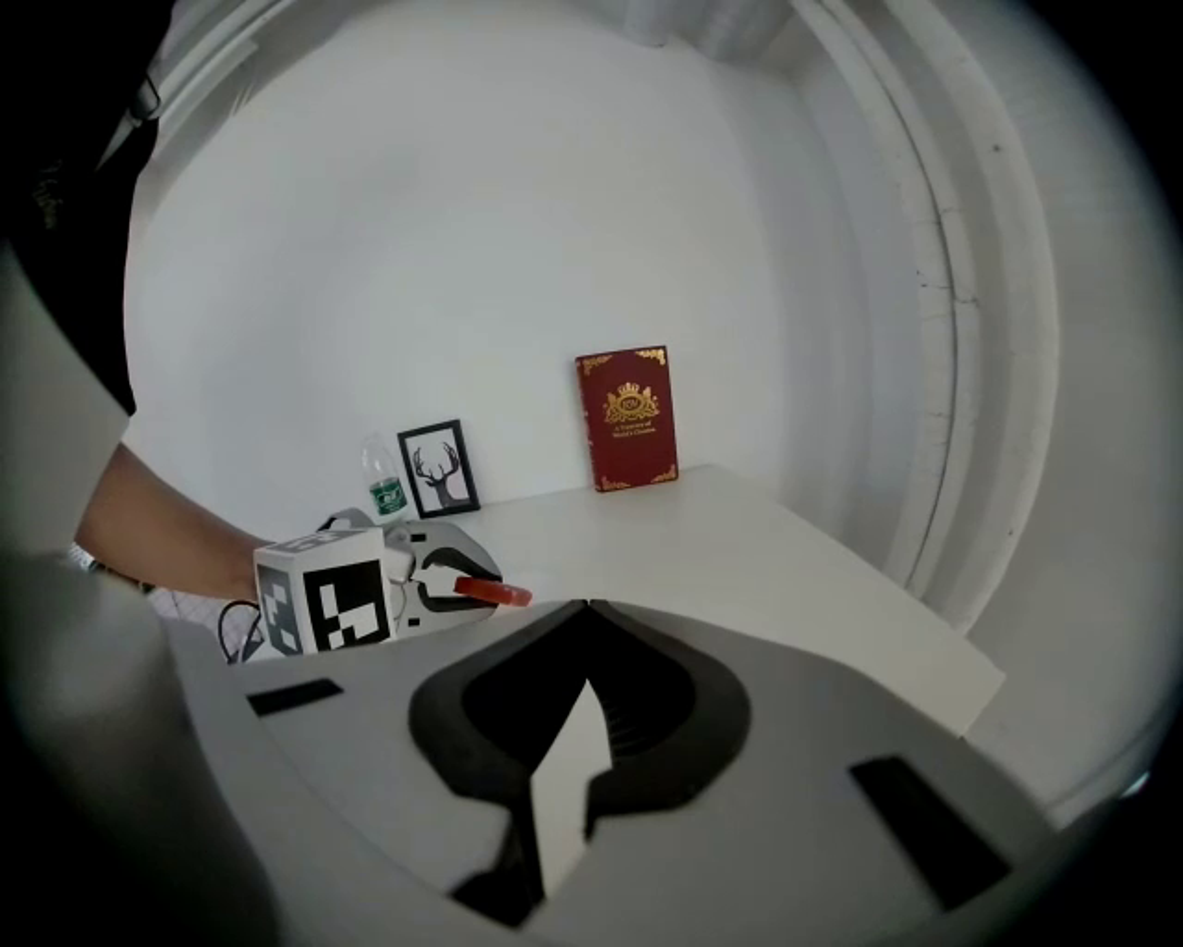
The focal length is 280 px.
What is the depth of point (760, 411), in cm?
60.3
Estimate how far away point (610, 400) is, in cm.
53.0
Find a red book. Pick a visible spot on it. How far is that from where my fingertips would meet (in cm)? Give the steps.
Where the fingertips would meet: pixel (580, 598), depth ≈ 10.7 cm
Red book: pixel (625, 396), depth ≈ 52.9 cm
Forward = object depth − fingertip depth = 52.9 − 10.7 = 42.2 cm
Right of the fingertips ≈ 6.2 cm
Down from the fingertips ≈ -19.0 cm
Straight-line distance = √(forward² + right² + down²) = √(42.2² + 6.2² + (-19.0)²) = 46.7 cm
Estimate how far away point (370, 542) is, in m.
0.139
